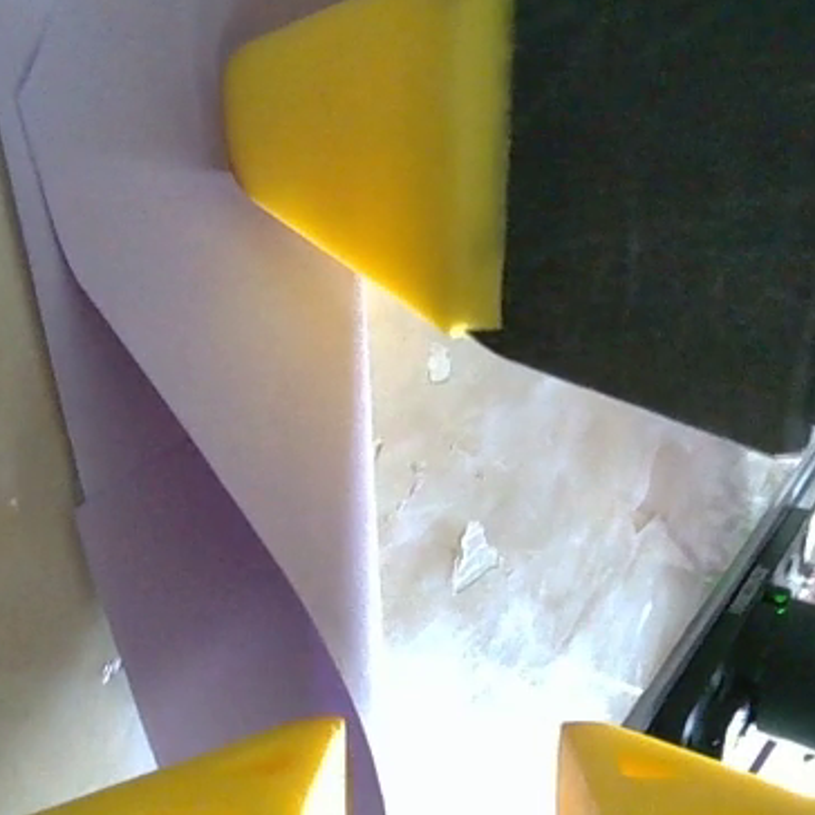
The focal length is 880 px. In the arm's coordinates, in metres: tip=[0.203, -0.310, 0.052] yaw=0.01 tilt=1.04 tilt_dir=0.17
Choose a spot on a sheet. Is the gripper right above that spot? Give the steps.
Sheet: pixel (193, 413)
Spot straight below the gripper: (204, 663)
Error right in the image ≈ 0.001 m
Error up in the image ≈ 0.033 m
Image right, in the arm's axes = (cos(yaw), sin(yaw)) = (cos(0.01), sin(0.01)) = (1.000, 0.010)
Image up, in the arm's axes = (-sin(yaw), cos(yaw)) = (-0.010, 1.000)
Move = error right · image right + error up · image up = 0.001 · (1.000, 0.010) + 0.033 · (-0.010, 1.000) = (0.001, 0.033) m
Target = tip + move = (0.203, -0.310) + (0.001, 0.033) = (0.204, -0.277) m
Length of the move = √(0.001² + 0.033²) = 0.033 m
Lined up (within 0.02 m)? 0.033 ≥ 0.02, so no
